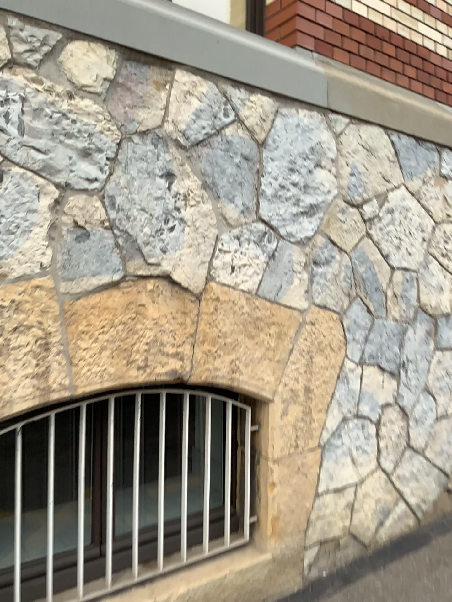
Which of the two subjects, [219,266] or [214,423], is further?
[214,423]

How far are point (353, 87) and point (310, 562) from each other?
2291 mm

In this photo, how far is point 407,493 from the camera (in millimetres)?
2756

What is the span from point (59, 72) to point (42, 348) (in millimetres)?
892

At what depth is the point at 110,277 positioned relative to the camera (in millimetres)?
1732

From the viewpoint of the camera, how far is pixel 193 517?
2.17 meters

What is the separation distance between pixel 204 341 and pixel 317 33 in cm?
164

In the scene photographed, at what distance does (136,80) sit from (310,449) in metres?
1.72

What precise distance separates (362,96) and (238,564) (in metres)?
2.26

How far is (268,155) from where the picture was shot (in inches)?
84.2

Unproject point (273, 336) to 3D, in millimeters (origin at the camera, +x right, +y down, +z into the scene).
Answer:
(207, 181, 2156)

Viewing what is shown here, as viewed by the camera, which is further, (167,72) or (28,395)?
(167,72)

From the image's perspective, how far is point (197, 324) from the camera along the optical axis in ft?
6.38

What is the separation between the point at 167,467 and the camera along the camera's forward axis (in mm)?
2314

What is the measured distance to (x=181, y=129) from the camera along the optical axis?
6.20 feet

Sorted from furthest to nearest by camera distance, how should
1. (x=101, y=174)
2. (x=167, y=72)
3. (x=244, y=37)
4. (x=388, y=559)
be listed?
(x=388, y=559)
(x=244, y=37)
(x=167, y=72)
(x=101, y=174)

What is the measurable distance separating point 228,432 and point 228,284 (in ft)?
2.07

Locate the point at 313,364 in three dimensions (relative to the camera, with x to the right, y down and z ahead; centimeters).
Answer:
(40, 32, 230)

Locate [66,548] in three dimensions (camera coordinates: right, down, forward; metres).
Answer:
(-0.61, 0.97, 1.90)

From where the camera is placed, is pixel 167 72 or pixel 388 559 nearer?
pixel 167 72

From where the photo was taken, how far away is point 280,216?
2.17m

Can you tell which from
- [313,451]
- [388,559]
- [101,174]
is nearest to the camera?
[101,174]

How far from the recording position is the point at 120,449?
227 centimetres
